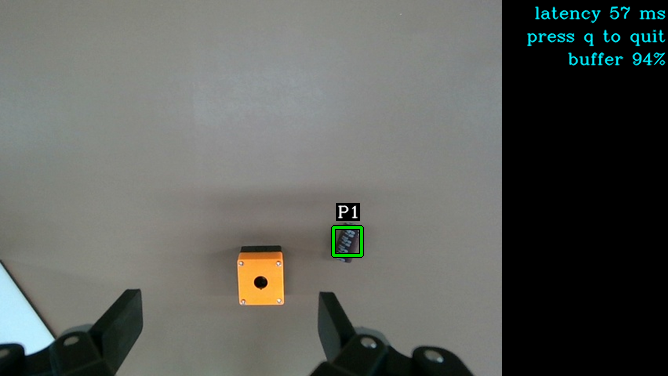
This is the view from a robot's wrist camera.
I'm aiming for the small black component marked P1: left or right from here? right
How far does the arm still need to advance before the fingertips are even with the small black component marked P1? 0.329 m
